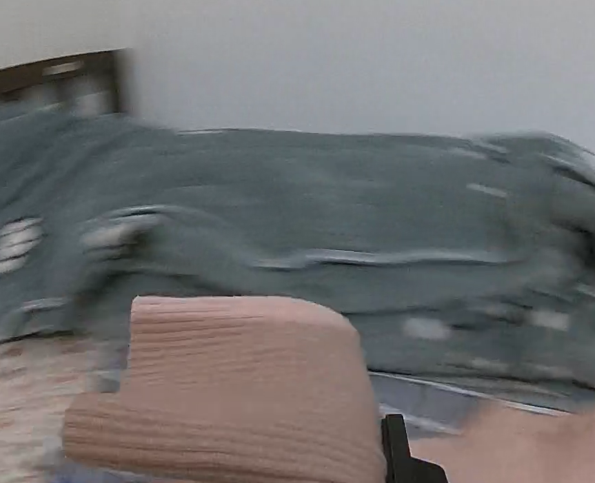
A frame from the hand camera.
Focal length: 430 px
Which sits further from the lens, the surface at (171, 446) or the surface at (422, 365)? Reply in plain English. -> The surface at (422, 365).
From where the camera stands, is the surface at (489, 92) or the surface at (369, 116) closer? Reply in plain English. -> That's the surface at (489, 92).
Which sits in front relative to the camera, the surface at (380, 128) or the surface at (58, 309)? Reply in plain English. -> It looks like the surface at (58, 309) is nearer.
